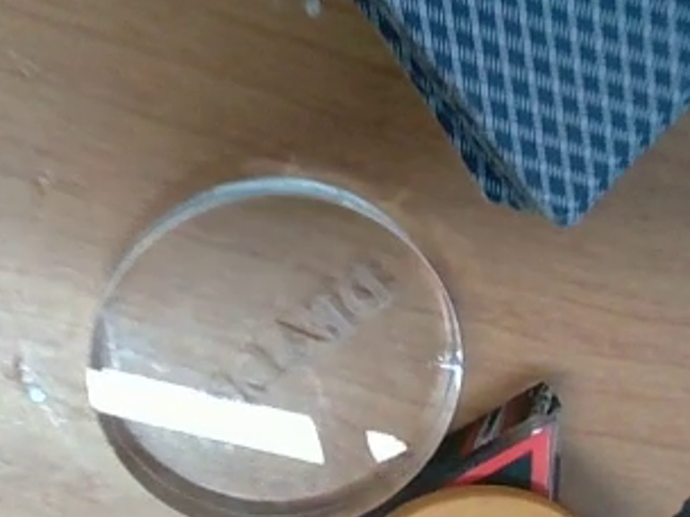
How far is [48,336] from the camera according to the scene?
0.147 metres

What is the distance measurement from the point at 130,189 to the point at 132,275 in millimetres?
15

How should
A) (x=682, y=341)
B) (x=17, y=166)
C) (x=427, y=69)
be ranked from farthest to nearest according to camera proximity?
(x=682, y=341) → (x=17, y=166) → (x=427, y=69)

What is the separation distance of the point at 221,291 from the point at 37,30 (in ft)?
0.166

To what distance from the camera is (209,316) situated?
0.149m

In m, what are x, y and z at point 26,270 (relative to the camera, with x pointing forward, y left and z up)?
(0.144, 0.052, -0.002)

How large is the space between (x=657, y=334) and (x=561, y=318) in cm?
1.8

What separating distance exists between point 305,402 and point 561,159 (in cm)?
6.5

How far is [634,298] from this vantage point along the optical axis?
0.512 ft

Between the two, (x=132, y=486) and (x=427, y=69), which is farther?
(x=132, y=486)

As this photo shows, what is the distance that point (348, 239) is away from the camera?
0.484 ft

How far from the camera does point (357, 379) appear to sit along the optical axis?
0.155 metres

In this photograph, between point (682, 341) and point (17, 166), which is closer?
point (17, 166)

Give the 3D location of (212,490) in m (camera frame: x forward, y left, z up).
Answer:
(0.158, 0.024, -0.041)

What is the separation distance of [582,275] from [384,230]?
35mm

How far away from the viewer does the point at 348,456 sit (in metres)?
0.158

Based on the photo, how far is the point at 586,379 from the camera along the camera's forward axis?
160 millimetres

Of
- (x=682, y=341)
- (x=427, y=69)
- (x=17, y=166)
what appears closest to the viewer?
(x=427, y=69)

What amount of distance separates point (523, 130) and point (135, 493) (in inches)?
3.73

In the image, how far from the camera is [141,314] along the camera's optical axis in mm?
148

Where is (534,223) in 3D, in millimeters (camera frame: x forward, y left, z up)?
(150, -31, 6)

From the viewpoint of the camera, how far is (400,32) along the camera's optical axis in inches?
4.27
